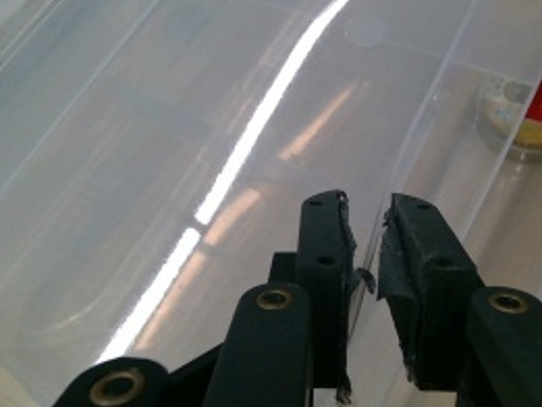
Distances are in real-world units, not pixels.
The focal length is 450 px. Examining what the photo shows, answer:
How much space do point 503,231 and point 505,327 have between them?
0.223 m

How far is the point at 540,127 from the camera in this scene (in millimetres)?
256

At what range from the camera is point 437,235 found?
0.086 metres

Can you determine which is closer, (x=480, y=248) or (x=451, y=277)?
(x=451, y=277)

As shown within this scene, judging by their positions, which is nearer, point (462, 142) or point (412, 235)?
point (412, 235)

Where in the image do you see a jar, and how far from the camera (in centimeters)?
(528, 117), 26.2 centimeters

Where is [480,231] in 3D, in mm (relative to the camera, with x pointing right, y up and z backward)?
(129, -17, -263)

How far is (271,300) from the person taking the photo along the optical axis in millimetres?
75

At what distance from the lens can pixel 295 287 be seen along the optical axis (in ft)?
0.249

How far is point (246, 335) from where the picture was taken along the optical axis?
0.214 feet

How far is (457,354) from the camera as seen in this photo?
0.078m

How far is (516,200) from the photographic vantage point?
0.869 ft

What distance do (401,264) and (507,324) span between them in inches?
1.14

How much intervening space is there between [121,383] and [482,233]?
9.82 inches

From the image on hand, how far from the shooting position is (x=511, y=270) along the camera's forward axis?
248mm

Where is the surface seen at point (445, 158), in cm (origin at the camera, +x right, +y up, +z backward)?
(11.6, 3.0, -28.9)

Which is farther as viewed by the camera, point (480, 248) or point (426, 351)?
point (480, 248)
